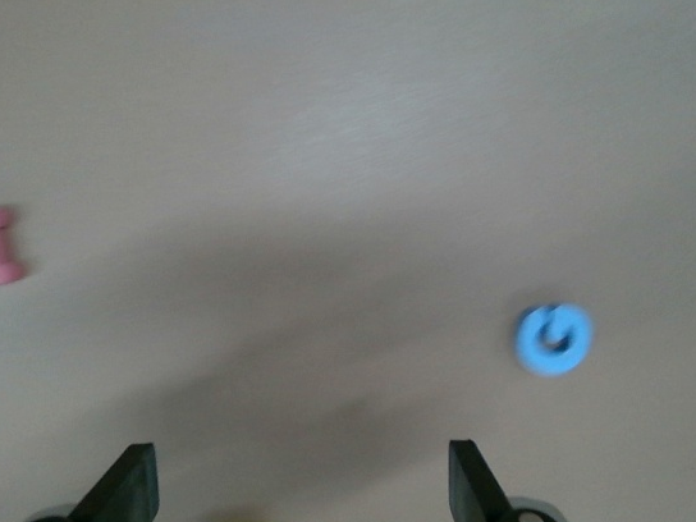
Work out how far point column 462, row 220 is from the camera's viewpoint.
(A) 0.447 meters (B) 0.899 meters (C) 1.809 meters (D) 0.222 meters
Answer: D
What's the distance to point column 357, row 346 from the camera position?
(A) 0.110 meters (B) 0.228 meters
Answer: B
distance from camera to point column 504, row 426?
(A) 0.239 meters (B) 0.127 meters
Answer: A
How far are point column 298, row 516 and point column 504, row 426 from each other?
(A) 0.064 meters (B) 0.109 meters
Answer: B
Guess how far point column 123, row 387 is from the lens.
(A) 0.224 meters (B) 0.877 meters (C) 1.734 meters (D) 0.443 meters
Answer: A
